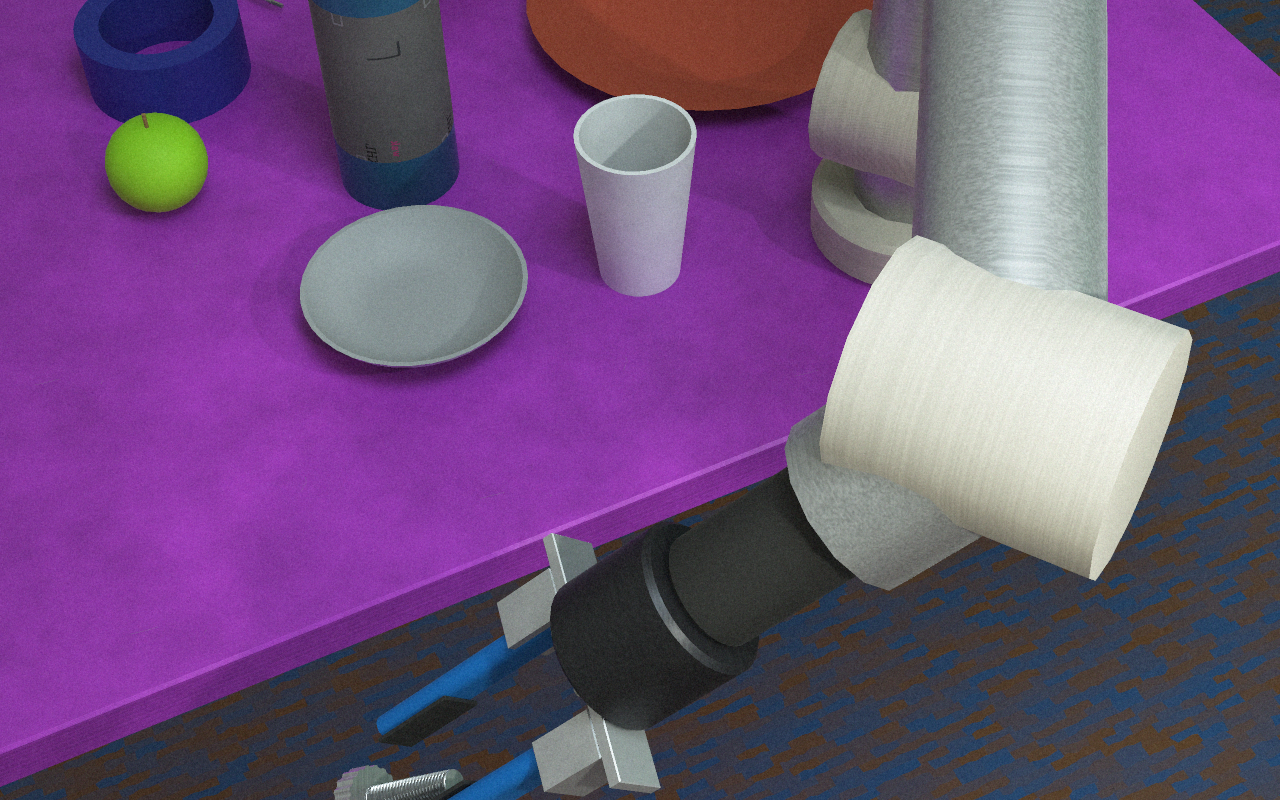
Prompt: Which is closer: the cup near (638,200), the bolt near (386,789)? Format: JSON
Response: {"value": "bolt"}

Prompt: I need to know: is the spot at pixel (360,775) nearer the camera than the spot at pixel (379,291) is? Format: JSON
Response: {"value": true}

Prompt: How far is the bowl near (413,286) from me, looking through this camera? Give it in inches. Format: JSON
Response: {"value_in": 46.7}

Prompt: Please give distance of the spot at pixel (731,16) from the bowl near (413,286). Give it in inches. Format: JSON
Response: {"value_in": 12.9}

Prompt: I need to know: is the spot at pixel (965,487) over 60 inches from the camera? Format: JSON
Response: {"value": false}

